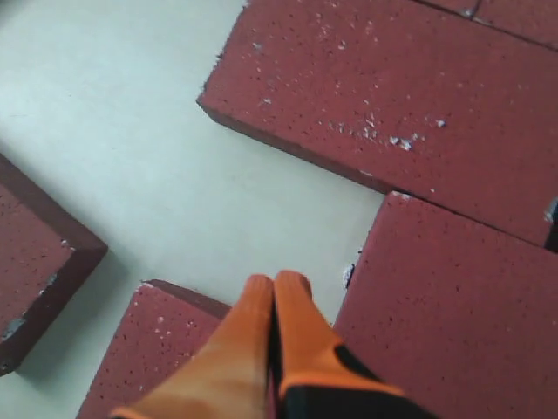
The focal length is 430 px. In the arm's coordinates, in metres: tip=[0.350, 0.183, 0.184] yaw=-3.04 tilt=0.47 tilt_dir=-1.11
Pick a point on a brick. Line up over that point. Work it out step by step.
Brick: pixel (448, 313)
Going straight down, the gripper lands at: (319, 257)
Error right in the image ≈ 0.080 m
Error up in the image ≈ -0.028 m
Image right, in the arm's axes = (cos(yaw), sin(yaw)) = (cos(-3.04), sin(-3.04)) = (-0.995, -0.101)
Image up, in the arm's axes = (-sin(yaw), cos(yaw)) = (0.101, -0.995)
Move = error right × image right + error up × image up = 0.080 × (-0.995, -0.101) + (-0.028) × (0.101, -0.995) = (-0.082, 0.020) m
Target = tip + move = (0.350, 0.183) + (-0.082, 0.020) = (0.268, 0.203) m
Length of the move = √((-0.082)² + 0.020²) = 0.084 m
Lined up before the move (within 0.02 m)? 0.084 ≥ 0.02, so no
